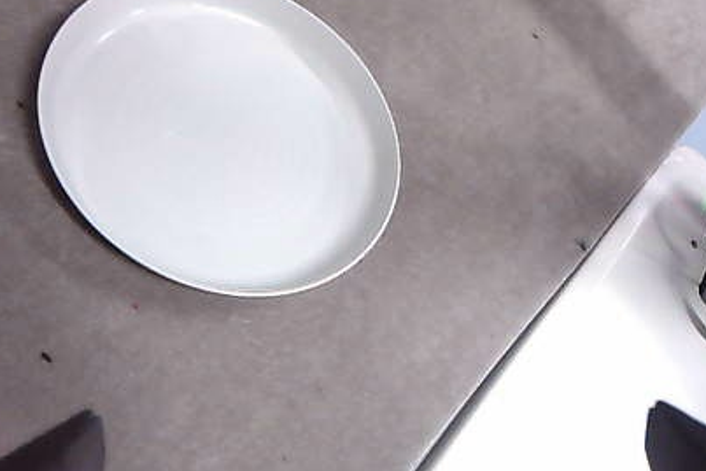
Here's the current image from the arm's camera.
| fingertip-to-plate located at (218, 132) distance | 32cm |
